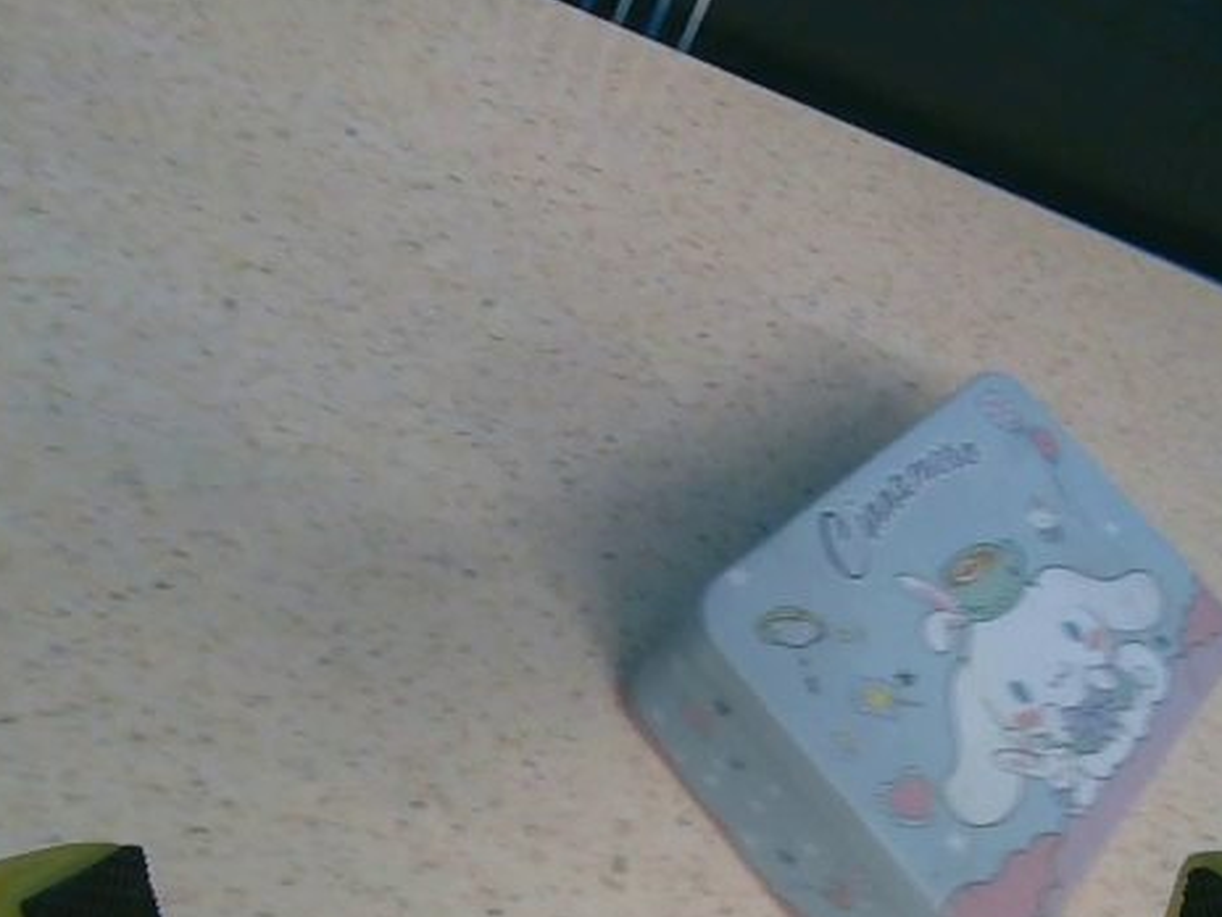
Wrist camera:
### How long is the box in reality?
The actual length of the box is close to 18.5 centimetres.

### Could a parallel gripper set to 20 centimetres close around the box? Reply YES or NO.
YES

